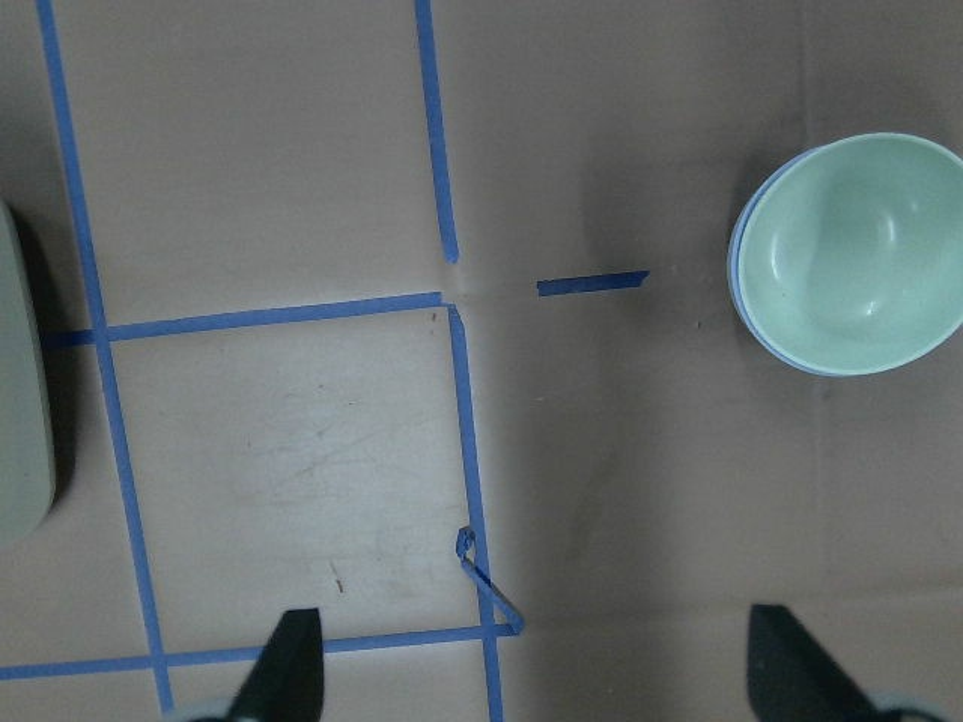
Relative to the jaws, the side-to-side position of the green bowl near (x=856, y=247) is 21.7 cm to the right.
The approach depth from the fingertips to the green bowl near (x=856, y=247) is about 29.0 cm.
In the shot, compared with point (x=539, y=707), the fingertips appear higher.
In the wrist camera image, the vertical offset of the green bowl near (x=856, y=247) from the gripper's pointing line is 9.8 cm up.
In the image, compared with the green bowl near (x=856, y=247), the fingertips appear lower.
